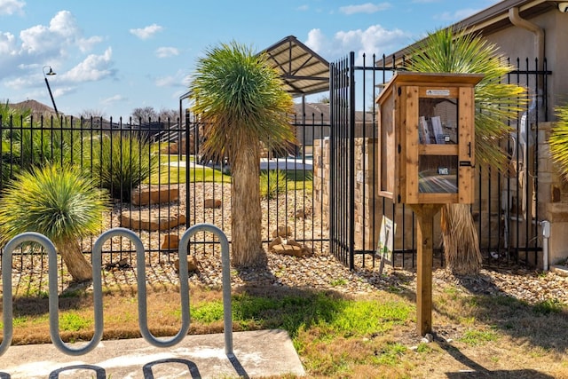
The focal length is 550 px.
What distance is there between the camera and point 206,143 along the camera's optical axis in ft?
22.5

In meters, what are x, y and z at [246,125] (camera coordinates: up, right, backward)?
(0.77, -0.45, -6.59)

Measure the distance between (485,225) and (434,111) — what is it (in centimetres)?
382

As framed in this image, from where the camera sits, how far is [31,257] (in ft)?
21.7

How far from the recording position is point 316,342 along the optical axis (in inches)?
167

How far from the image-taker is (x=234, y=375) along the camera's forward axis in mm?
3645

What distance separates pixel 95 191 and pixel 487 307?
4.58m

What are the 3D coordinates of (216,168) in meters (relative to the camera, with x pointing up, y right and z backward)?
(0.66, -2.10, -16.97)

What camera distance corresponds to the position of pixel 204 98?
21.9 feet

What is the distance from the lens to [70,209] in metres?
6.02

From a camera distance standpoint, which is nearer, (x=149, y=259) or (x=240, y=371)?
(x=240, y=371)

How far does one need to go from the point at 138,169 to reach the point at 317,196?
376 cm

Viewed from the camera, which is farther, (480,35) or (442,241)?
(480,35)

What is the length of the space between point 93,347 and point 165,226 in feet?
17.8

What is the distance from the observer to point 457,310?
5.14 metres

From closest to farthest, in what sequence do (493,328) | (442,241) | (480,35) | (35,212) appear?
(493,328)
(35,212)
(442,241)
(480,35)

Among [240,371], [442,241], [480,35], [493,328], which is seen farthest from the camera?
[480,35]

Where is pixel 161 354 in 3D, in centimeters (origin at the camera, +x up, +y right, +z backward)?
(-122, -91, -404)

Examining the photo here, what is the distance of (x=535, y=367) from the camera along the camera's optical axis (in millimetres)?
3865

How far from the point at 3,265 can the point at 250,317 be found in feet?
6.81

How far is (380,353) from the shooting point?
13.3 feet

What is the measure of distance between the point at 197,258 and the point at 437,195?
3935mm
